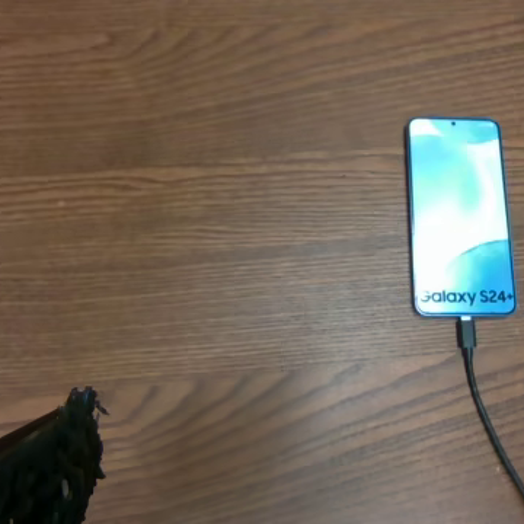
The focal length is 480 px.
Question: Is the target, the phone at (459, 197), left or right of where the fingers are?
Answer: right

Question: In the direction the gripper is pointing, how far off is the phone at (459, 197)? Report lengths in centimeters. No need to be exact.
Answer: 28 cm

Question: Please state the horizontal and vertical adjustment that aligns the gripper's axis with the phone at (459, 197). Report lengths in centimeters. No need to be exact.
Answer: 10 cm to the right, 4 cm down

